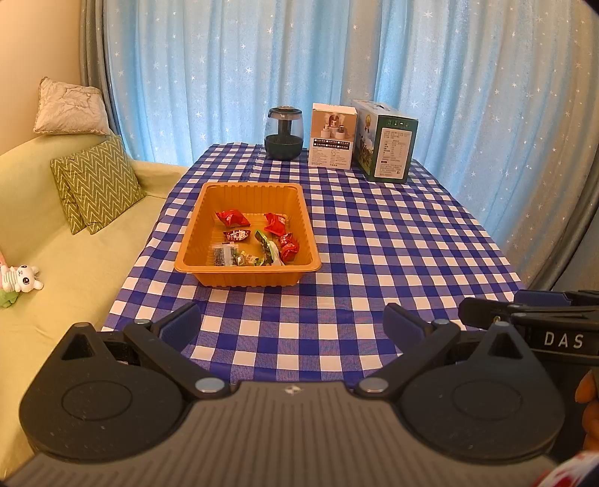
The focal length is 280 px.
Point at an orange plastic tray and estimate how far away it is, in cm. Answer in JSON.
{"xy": [195, 239], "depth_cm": 45.5}
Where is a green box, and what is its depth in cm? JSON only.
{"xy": [385, 140], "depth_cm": 71.8}
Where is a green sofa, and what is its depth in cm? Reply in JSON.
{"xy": [56, 262], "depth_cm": 86.3}
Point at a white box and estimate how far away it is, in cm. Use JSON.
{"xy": [333, 135], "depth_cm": 79.7}
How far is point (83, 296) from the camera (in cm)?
77.6
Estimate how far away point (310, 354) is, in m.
0.354
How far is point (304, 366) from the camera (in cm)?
33.7
